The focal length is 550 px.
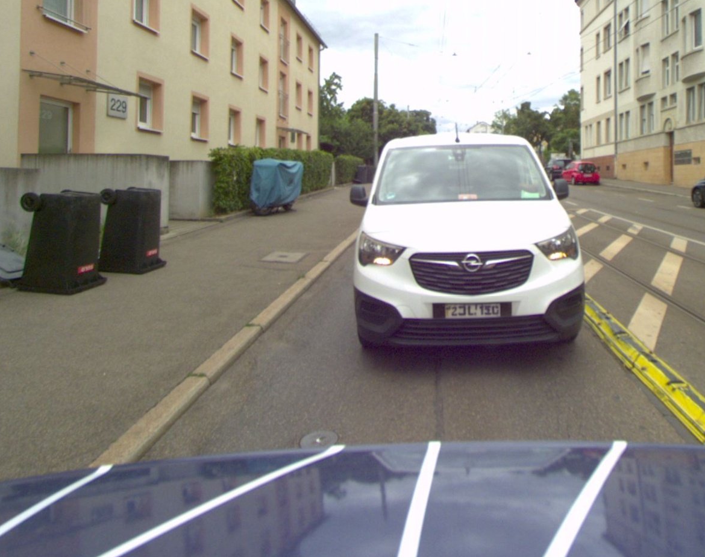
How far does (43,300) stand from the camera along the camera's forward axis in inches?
243

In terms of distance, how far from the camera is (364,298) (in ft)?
12.7

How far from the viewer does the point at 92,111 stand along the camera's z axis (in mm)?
12166

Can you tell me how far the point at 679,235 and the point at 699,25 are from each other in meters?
17.0

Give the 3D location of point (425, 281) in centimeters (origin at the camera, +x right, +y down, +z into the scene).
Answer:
(50, 1, 363)

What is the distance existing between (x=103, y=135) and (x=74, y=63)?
1.73 m

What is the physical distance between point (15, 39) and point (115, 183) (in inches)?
133

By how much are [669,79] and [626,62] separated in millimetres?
6101

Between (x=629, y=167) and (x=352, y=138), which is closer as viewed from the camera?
(x=629, y=167)

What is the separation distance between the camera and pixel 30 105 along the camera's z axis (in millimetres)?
10456

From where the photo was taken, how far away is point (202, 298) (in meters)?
6.83

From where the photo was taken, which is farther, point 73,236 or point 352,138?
point 352,138

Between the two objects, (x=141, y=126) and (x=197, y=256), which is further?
(x=141, y=126)

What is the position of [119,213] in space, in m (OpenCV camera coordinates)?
(-2.71, -0.83, 7.02)

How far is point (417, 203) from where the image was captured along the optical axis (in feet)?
19.9

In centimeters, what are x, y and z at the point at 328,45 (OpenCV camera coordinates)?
(-147, -1445, 3272)

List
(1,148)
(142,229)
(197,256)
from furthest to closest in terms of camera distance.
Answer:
(1,148) > (197,256) > (142,229)

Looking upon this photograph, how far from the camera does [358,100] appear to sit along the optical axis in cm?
4006

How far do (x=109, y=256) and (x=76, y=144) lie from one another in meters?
6.04

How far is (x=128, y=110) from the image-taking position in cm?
1347

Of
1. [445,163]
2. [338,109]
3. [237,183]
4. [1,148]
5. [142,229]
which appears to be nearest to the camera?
[445,163]

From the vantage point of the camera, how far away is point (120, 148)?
13.3 m

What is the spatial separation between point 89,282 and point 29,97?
5.86 m
